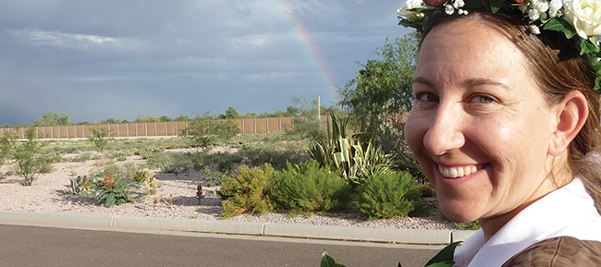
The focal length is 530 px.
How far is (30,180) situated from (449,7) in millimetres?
16661

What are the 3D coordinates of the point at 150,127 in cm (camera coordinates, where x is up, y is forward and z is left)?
(74, 6196, 1704)

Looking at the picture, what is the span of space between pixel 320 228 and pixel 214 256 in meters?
1.77

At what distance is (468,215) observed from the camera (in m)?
1.18

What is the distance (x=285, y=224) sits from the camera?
834 cm

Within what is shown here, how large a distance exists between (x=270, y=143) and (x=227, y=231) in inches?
658

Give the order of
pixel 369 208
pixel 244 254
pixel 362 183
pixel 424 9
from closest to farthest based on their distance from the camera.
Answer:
pixel 424 9 < pixel 244 254 < pixel 369 208 < pixel 362 183

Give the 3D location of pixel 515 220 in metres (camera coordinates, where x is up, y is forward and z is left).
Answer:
(-0.18, 1.11, -0.46)

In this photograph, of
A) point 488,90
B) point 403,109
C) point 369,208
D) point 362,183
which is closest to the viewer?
point 488,90

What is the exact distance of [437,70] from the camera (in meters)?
1.16

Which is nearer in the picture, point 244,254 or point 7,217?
point 244,254

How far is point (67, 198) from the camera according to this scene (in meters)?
13.0

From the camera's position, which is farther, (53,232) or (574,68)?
(53,232)

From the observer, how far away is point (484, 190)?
1.15 metres

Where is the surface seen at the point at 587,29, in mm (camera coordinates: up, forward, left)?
(236, 1170, -648)

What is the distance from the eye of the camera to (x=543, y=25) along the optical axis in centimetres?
119

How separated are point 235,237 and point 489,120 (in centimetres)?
744

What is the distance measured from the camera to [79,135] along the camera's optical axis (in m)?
65.9

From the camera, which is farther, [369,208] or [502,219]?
[369,208]

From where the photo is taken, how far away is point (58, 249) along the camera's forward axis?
7.86 metres

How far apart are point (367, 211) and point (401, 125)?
691 centimetres

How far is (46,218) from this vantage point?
1027cm

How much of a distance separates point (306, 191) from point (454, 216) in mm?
8063
